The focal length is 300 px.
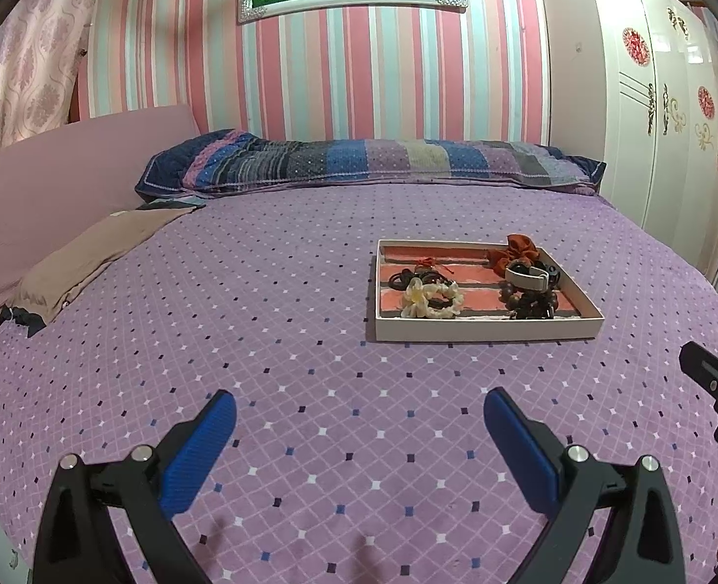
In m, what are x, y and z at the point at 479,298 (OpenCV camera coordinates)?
(0.184, 0.009, 0.440)

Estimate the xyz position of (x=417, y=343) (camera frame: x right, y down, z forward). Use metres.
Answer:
(0.072, 0.063, 0.363)

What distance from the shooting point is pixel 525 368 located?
309 mm

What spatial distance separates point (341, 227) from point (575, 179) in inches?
46.54

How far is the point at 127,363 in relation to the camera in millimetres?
328

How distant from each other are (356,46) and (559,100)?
4.080ft

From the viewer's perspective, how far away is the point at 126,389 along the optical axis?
11.35 inches

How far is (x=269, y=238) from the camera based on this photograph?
0.695 metres

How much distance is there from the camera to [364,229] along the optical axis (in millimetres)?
692

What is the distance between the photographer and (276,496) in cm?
20.1

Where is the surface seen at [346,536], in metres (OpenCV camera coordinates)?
(-0.009, 0.183, 0.173)

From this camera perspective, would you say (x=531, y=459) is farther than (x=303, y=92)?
No

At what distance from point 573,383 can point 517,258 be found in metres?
0.288

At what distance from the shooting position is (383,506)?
19.4 cm

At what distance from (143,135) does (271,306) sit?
1.480 metres

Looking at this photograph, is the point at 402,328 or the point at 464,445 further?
the point at 402,328

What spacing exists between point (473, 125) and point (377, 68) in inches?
25.81

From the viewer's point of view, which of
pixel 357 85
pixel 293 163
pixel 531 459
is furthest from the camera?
pixel 357 85

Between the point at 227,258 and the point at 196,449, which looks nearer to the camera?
the point at 196,449

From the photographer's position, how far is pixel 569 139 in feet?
4.116

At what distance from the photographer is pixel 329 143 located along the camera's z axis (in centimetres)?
142.5

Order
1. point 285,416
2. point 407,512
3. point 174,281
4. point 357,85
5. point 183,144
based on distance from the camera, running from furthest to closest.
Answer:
point 357,85 > point 183,144 > point 174,281 > point 285,416 > point 407,512

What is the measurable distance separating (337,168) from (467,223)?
0.635 meters
